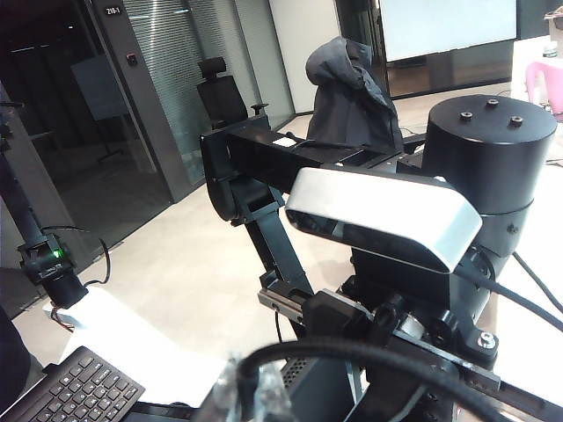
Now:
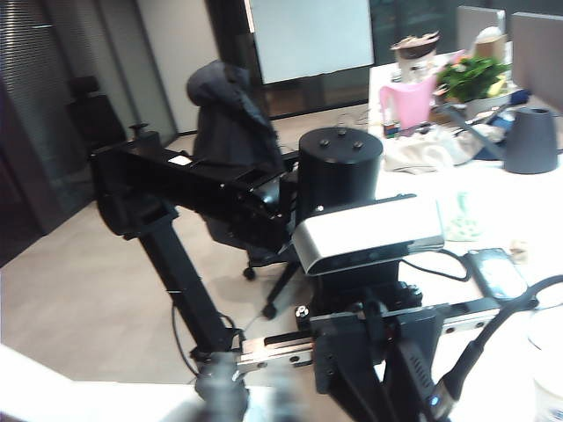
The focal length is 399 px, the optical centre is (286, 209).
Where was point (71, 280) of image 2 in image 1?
[193, 246]
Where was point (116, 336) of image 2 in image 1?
[227, 303]
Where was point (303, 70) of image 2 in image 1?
[432, 46]
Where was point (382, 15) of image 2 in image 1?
out of view
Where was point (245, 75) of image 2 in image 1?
[368, 51]
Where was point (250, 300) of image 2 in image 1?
hidden
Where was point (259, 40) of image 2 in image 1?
[384, 15]
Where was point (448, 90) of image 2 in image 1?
out of view
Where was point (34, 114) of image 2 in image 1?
[171, 94]
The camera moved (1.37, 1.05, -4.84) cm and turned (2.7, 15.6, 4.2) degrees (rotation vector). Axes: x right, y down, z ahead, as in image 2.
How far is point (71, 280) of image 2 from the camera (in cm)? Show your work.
Same point in image 1: (193, 246)
Lens distortion: small
Without the rotation = (193, 246) rotated by (-2.7, -15.6, -4.2) degrees = (71, 282)
Shift in y = 282 - 280 = 2 px, too small to triangulate
Depth: about 280.2 cm
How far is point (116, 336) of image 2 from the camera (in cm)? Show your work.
Same point in image 1: (227, 303)
Lens distortion: small
Without the rotation = (227, 303) rotated by (-2.7, -15.6, -4.2) degrees = (115, 340)
Shift in y = 340 - 336 = 4 px, too small to triangulate
Depth: about 214.2 cm
